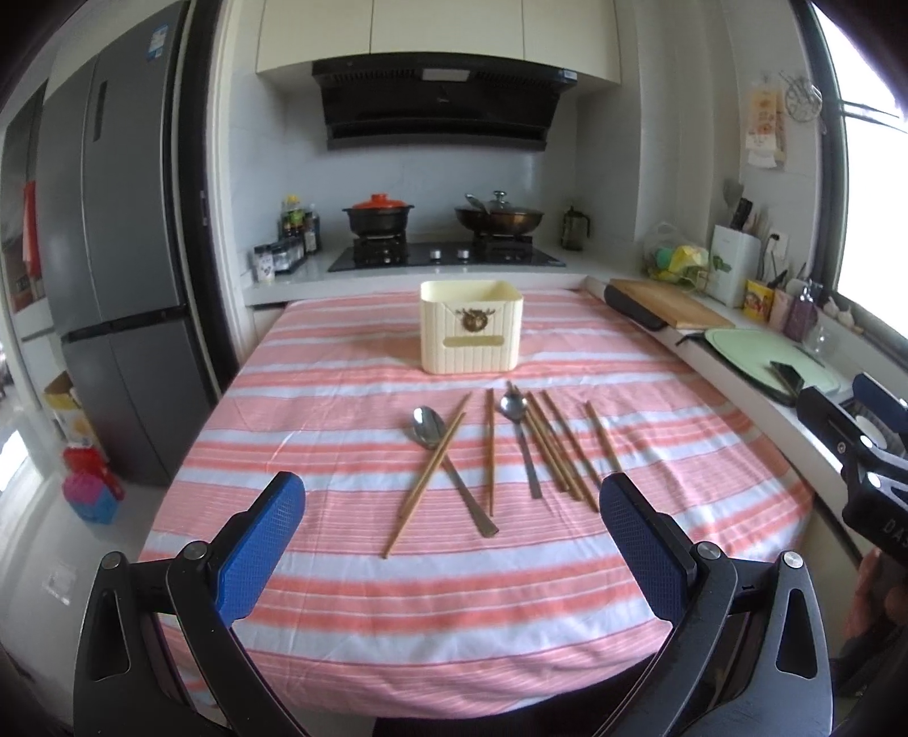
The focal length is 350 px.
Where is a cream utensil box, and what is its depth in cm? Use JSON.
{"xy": [468, 321], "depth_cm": 53.1}
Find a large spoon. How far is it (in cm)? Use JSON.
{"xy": [427, 423], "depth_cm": 43.6}
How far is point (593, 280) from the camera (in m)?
0.955
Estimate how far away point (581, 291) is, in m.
1.003
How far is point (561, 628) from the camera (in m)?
0.219
